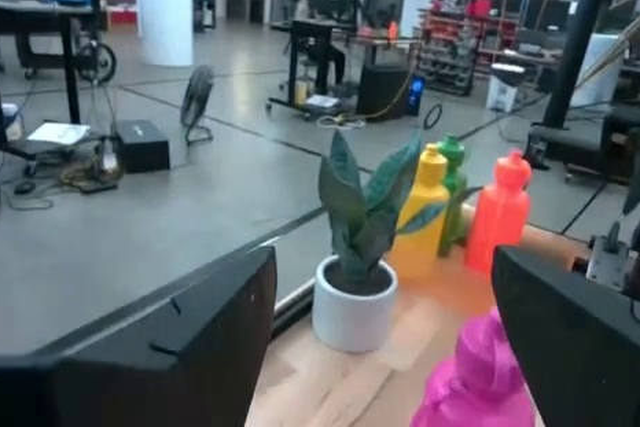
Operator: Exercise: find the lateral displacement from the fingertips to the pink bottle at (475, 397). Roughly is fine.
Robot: 7 cm to the right
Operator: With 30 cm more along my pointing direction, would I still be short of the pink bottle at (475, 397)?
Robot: no
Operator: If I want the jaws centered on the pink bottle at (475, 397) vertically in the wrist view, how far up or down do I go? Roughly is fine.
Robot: 16 cm down
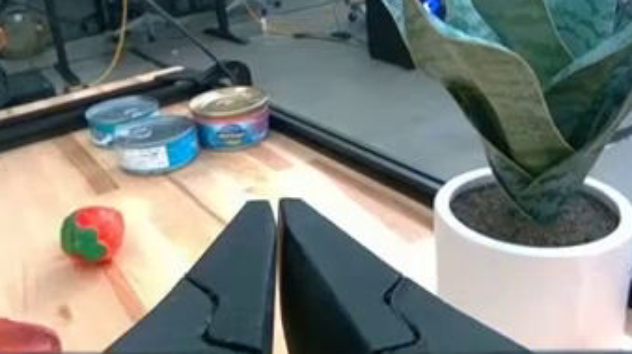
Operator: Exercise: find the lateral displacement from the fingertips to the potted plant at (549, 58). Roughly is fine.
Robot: 13 cm to the right
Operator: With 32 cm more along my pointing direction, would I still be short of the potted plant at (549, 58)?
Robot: no
